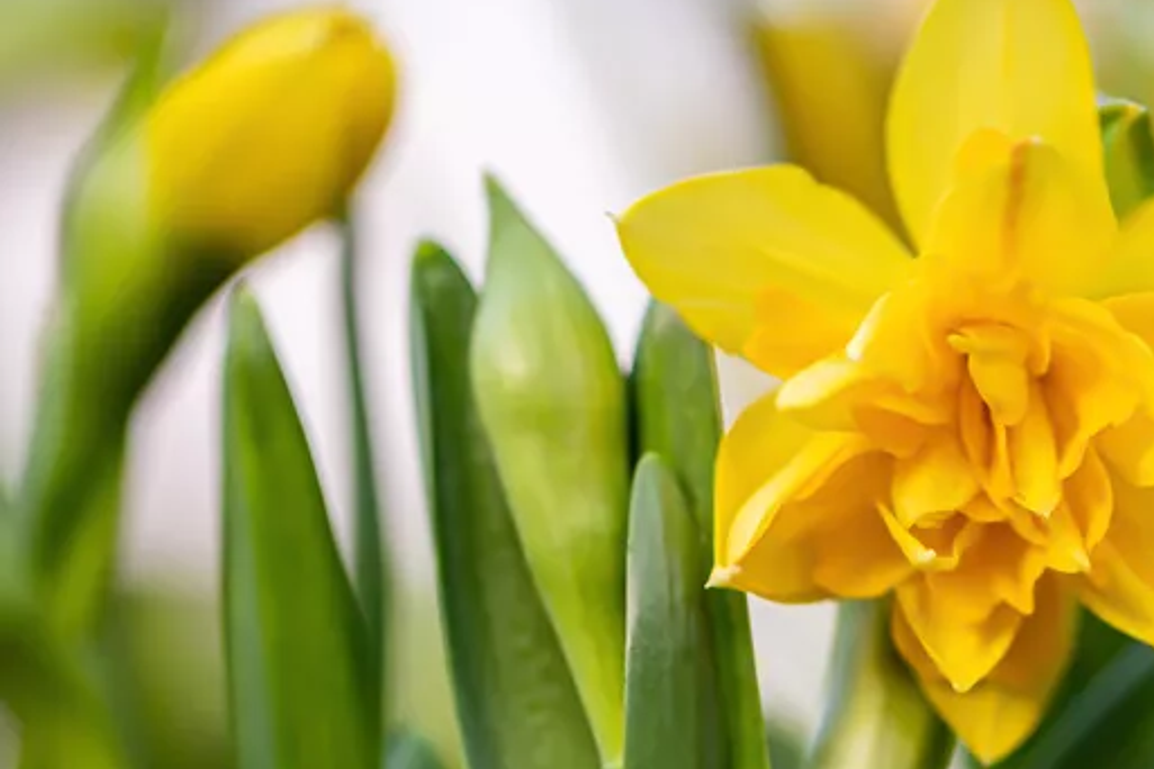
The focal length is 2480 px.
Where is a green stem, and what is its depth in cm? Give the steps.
Position in the image: (363, 466)
Endpoints: (345, 219), (381, 695)
Size in pixels = √((381 - 345)² + (695 - 219)²) = 477 px
True size ≈ 3.9 cm
Distance = focal length · true size / size in pixels = 2480 · 3.9 / 477 = 20.3 cm
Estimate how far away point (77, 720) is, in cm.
18.9
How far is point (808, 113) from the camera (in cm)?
25.3
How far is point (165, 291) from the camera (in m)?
0.188
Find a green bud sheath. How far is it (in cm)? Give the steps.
Position in the image: (561, 450)
Endpoints: (493, 181), (615, 761)
Size in pixels = √((615 - 493)² + (761 - 181)²) = 593 px
True size ≈ 4.1 cm
Distance = focal length · true size / size in pixels = 2480 · 4.1 / 593 = 17.1 cm
